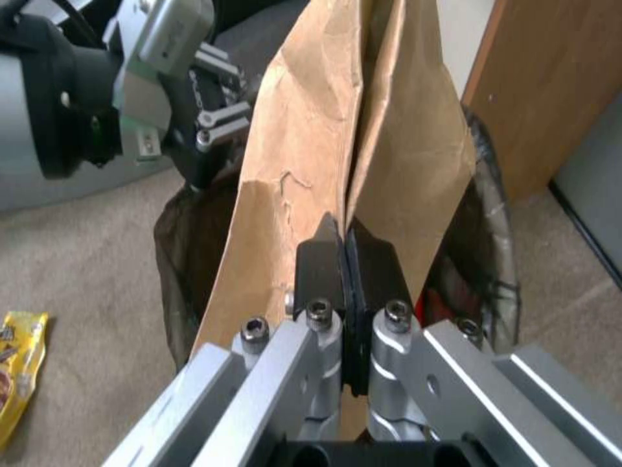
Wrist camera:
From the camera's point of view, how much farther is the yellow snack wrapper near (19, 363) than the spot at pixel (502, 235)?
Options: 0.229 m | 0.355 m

0.355 m

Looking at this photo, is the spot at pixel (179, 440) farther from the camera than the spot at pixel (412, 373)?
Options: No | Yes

No

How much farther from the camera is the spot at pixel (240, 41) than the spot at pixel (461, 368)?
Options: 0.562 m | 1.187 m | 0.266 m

0.562 m

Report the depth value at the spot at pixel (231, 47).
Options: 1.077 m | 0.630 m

0.630 m

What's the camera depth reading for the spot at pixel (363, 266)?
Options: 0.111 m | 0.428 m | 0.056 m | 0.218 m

0.111 m

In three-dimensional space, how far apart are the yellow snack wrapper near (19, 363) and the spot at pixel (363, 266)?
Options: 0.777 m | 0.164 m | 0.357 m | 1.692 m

0.777 m

